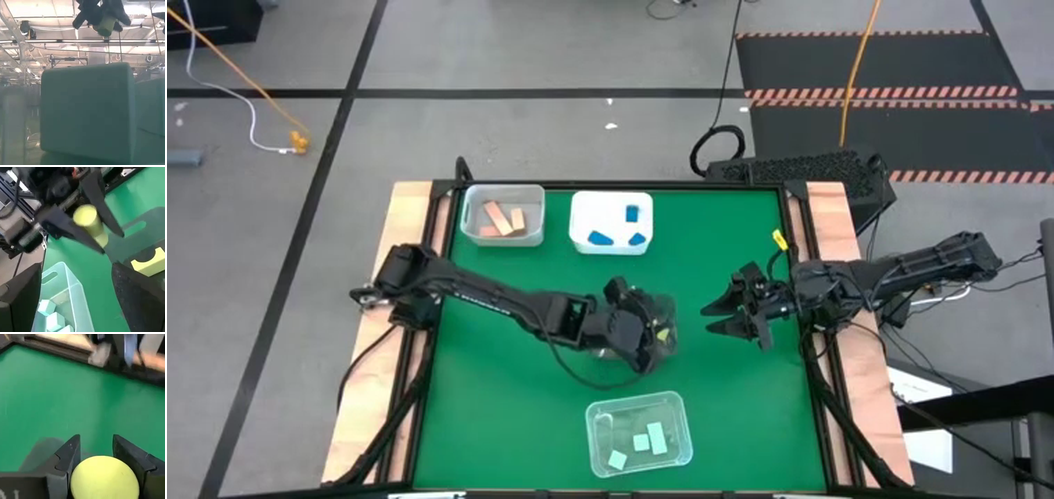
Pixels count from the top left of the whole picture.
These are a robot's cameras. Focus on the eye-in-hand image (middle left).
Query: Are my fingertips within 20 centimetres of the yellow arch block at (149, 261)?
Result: no
